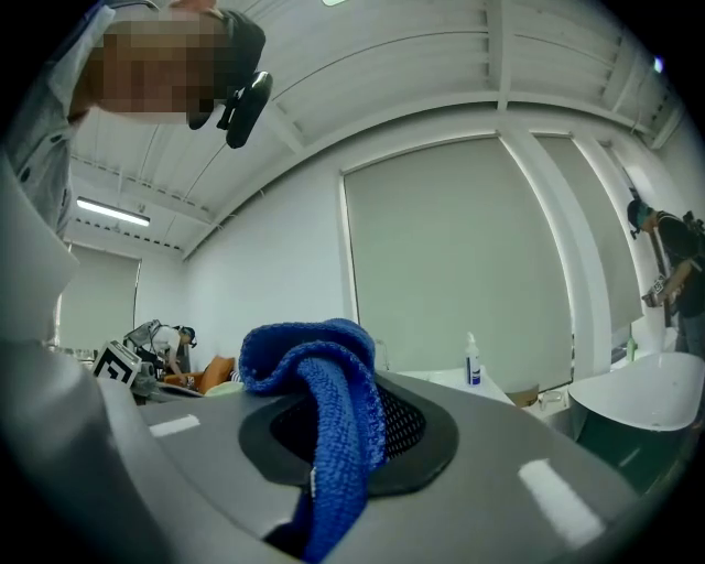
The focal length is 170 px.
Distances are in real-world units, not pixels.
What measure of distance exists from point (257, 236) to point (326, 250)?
989 millimetres

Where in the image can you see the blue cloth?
(326, 423)

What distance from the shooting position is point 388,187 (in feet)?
4.163

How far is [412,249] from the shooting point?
1.117 meters

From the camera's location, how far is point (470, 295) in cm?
92.4

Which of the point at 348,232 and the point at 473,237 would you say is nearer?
the point at 473,237

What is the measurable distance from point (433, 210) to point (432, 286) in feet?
1.851

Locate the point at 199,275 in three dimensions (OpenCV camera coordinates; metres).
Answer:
(-2.658, -0.168, 2.282)

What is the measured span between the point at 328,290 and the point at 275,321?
574mm

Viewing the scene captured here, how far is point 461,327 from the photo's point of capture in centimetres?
92.1

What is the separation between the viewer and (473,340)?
633 mm

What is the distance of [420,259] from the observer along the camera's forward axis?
3.567 ft

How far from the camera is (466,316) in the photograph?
3.010 ft

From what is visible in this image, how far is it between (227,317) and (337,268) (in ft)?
5.085

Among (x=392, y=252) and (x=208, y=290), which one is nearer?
(x=392, y=252)

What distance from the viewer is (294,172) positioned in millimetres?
1575

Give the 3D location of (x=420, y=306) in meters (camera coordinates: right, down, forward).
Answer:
(0.438, 0.139, 1.044)

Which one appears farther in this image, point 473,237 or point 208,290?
point 208,290
